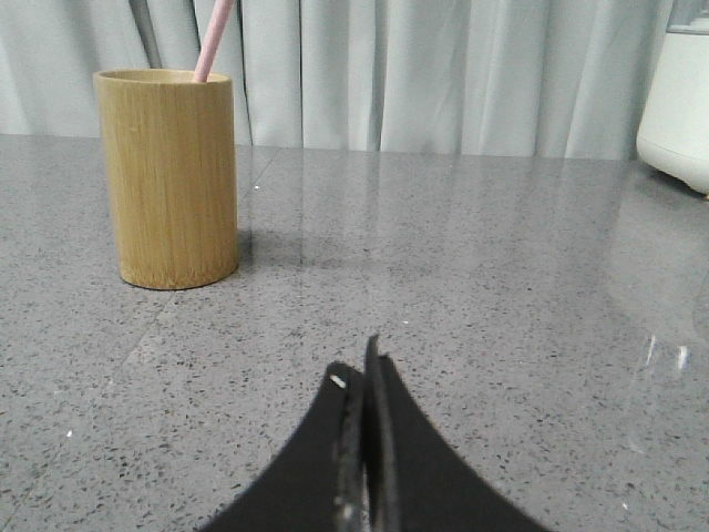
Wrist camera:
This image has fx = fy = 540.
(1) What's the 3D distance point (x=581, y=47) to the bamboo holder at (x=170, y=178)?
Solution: roughly 586mm
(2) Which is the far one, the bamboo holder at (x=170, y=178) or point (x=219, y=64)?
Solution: point (x=219, y=64)
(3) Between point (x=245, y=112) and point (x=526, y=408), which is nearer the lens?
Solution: point (x=526, y=408)
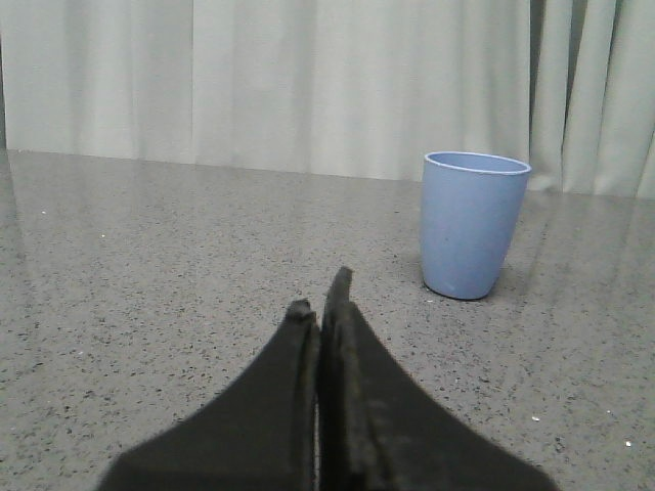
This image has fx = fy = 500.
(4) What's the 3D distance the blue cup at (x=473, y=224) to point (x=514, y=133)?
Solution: roughly 456mm
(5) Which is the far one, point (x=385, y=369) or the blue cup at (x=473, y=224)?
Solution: the blue cup at (x=473, y=224)
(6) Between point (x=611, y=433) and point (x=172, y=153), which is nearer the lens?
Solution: point (x=611, y=433)
